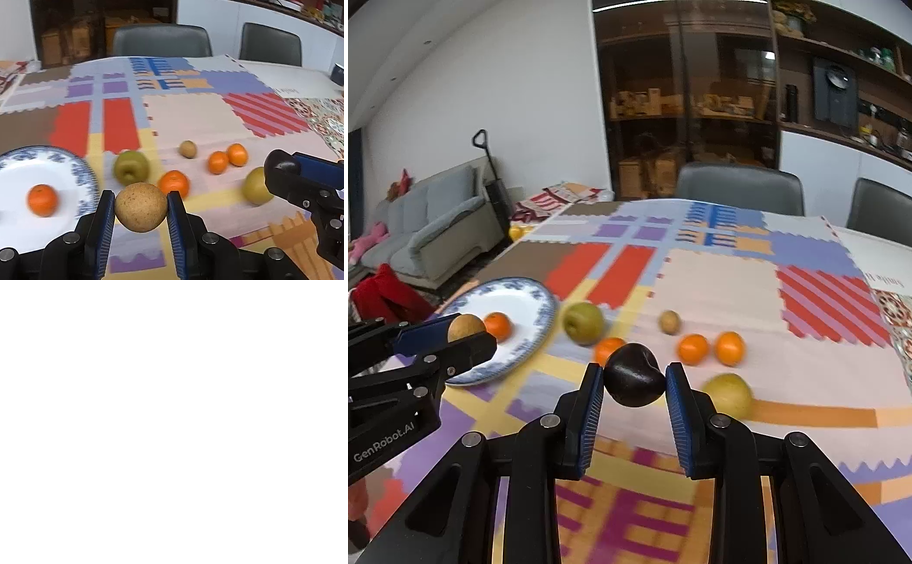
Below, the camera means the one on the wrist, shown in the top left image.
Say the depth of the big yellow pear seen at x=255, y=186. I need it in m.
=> 0.262 m
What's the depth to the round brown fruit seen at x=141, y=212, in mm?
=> 99 mm
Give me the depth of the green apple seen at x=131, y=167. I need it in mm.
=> 262 mm
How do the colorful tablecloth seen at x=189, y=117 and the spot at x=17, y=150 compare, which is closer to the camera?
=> the spot at x=17, y=150
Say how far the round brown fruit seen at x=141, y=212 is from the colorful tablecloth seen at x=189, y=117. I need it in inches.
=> 13.6 in
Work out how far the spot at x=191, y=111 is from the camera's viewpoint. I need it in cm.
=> 45.1 cm
